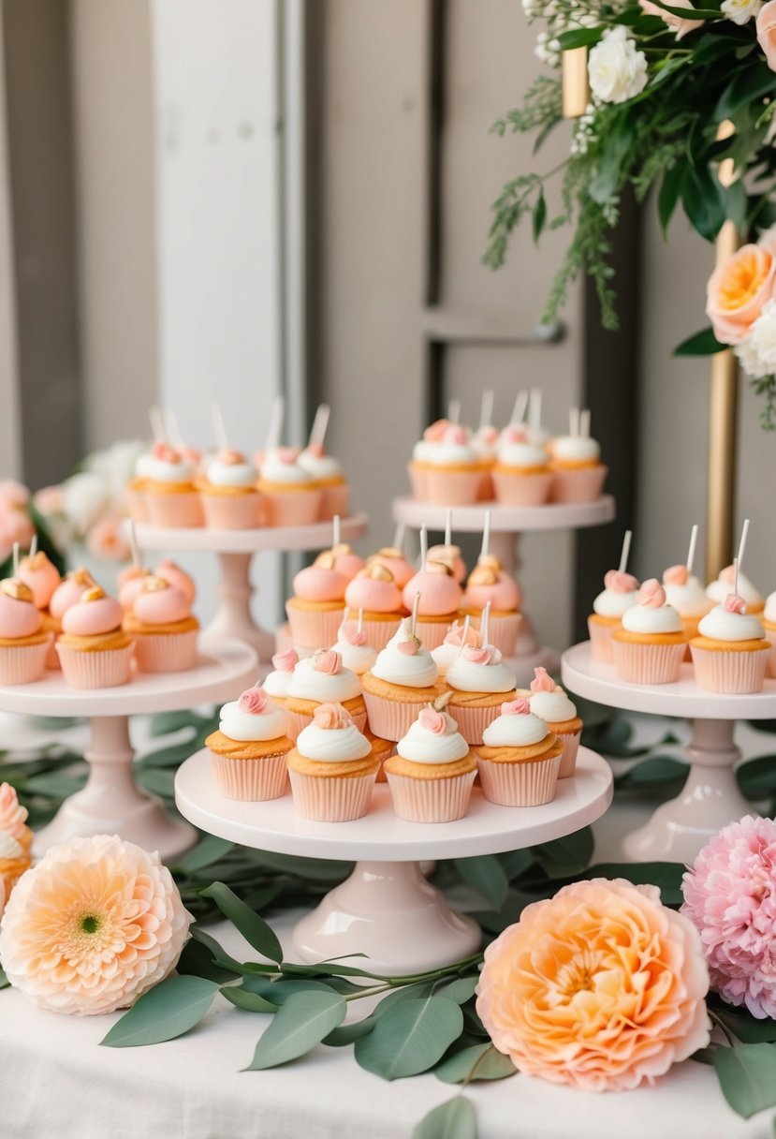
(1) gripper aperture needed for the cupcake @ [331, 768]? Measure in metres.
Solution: 0.06
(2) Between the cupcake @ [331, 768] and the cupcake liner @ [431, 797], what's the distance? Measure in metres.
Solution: 0.07
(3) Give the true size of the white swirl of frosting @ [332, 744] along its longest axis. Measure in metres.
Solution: 0.05
